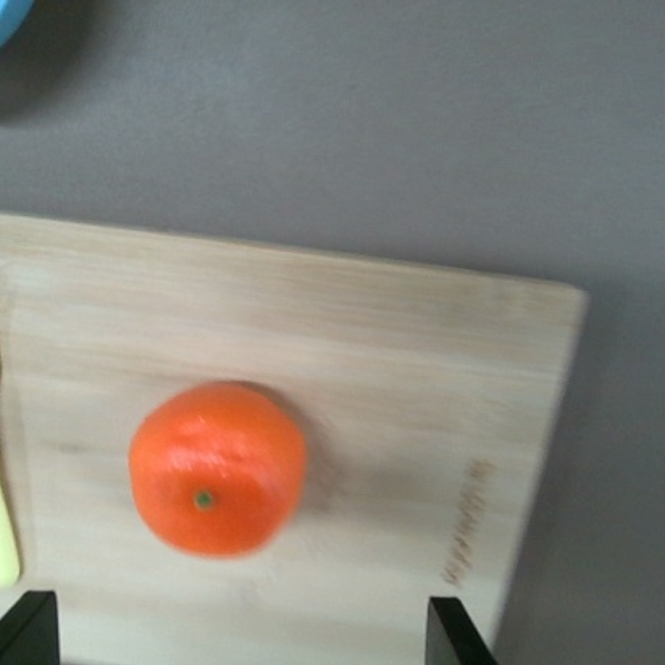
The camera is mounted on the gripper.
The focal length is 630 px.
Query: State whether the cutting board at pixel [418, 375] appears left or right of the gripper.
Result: right
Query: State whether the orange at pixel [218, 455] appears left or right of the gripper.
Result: left
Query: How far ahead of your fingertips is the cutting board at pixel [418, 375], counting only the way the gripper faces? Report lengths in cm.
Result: 12.4 cm
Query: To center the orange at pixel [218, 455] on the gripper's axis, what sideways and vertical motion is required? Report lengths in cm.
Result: 1.5 cm left, then 3.1 cm up
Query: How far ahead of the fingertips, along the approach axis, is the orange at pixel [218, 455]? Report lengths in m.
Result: 0.083 m
